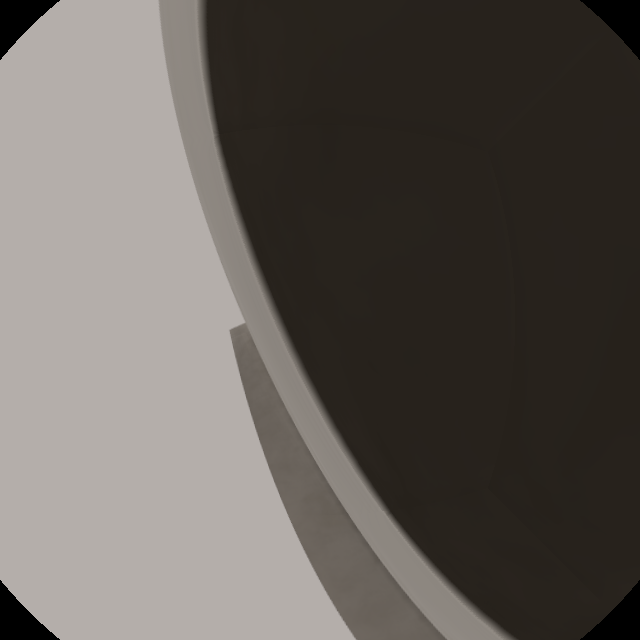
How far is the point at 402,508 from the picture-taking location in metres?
0.517

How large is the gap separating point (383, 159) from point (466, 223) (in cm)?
8.1

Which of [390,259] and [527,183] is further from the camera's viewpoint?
[390,259]

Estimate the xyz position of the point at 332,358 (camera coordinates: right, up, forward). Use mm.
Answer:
(26, -81, 515)

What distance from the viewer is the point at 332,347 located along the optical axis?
18.97 inches

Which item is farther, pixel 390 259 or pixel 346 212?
pixel 346 212

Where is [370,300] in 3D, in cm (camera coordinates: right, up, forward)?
(5.6, 2.2, 27.1)

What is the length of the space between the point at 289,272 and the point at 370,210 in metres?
0.360

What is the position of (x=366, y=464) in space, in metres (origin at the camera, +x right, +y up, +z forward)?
(0.146, -0.453, 0.680)

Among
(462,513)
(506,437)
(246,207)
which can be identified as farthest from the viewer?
(246,207)

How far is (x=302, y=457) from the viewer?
2183 millimetres

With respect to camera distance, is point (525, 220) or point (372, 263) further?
point (372, 263)

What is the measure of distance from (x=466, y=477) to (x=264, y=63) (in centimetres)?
59.0

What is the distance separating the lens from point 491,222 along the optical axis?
0.106m

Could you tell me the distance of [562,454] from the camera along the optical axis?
9.2 centimetres

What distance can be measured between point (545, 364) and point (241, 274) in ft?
0.528

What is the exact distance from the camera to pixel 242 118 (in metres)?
0.380

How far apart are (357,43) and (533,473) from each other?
1.167 feet

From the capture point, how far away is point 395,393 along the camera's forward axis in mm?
307

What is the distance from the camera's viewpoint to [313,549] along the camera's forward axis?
1305 millimetres

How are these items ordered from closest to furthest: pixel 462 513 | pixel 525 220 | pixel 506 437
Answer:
pixel 525 220 → pixel 506 437 → pixel 462 513

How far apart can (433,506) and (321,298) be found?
431mm

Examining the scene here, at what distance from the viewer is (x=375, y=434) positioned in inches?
18.21
